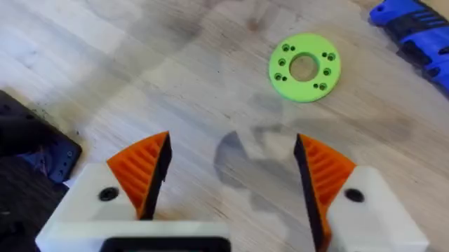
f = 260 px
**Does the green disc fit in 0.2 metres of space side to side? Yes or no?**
yes

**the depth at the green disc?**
0.345 metres

